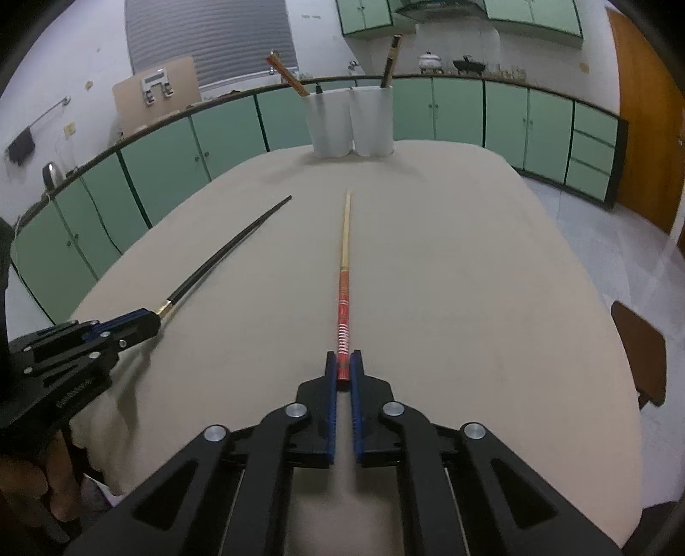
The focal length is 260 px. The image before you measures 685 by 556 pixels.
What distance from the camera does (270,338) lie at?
153mm

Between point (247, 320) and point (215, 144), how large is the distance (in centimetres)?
153.6

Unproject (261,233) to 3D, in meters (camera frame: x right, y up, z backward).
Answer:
(-0.082, 0.058, -0.252)

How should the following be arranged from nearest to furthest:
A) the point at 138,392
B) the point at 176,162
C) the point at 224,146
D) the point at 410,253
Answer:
the point at 138,392 < the point at 410,253 < the point at 176,162 < the point at 224,146

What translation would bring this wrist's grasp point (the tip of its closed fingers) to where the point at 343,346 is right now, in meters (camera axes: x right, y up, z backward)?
(0.000, 0.007, -0.009)

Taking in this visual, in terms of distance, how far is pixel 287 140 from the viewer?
1.541m

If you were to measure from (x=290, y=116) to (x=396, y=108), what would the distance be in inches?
45.86

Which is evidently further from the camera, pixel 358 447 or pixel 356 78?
pixel 356 78

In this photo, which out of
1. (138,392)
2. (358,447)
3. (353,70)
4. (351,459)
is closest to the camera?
(358,447)

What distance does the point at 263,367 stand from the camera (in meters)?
0.139

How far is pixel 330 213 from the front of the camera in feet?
0.854

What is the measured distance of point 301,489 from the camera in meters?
0.088

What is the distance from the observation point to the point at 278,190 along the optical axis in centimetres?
33.7

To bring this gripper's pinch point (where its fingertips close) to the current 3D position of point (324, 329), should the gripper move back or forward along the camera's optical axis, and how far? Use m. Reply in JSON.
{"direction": "forward", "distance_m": 0.024}

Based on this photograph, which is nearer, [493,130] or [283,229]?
[283,229]

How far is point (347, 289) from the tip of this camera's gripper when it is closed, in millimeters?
58

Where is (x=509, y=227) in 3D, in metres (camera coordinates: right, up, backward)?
(0.157, 0.061, -0.207)

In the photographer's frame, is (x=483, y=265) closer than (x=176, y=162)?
Yes

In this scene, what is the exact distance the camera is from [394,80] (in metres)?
1.803

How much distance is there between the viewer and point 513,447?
8.5 cm

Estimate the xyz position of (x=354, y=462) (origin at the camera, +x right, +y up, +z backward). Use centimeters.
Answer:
(0.5, -7.3, -9.6)

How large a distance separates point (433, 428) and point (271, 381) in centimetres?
9.0

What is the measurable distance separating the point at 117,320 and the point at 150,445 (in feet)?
0.284

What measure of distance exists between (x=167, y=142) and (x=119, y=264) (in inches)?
48.22

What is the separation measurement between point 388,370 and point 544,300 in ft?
0.394

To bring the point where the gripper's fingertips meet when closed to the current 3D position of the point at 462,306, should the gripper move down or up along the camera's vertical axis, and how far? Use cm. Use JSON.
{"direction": "up", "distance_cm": 2.7}

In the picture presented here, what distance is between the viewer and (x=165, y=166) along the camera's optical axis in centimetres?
107.5
